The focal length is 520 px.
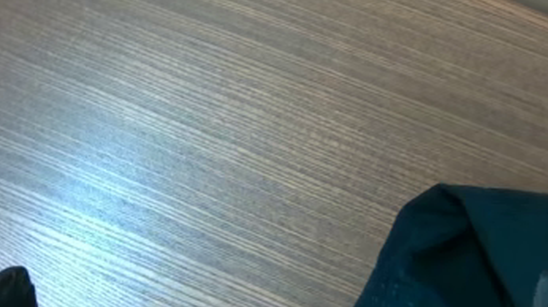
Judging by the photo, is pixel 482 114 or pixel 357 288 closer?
pixel 357 288

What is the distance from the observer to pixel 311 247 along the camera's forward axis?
0.953 feet

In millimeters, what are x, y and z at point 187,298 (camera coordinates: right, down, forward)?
(-46, 77, 282)

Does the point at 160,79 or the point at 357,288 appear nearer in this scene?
the point at 357,288

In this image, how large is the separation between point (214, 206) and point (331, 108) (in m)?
0.093

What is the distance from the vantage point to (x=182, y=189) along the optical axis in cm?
30.2

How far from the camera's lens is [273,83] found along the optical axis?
0.326 meters

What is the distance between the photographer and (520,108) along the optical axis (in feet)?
1.047

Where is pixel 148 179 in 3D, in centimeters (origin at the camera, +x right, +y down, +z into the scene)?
(-7.3, 1.5, 30.4)

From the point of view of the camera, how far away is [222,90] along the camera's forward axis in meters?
0.324

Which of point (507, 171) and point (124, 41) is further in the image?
point (124, 41)

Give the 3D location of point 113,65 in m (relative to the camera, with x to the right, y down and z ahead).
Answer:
(-0.104, -0.057, 0.331)

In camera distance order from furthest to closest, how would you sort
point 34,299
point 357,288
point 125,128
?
1. point 125,128
2. point 357,288
3. point 34,299

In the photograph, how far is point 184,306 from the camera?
280 millimetres

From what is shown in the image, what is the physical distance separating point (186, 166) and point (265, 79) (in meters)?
0.074

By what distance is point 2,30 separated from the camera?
1.117 feet

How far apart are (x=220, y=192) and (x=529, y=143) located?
0.190m

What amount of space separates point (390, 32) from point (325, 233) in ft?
0.469

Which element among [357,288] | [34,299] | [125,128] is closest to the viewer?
[34,299]

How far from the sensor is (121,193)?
11.89 inches

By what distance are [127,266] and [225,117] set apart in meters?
0.102

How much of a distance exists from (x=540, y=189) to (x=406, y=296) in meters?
0.128

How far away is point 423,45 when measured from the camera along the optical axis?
0.335 metres
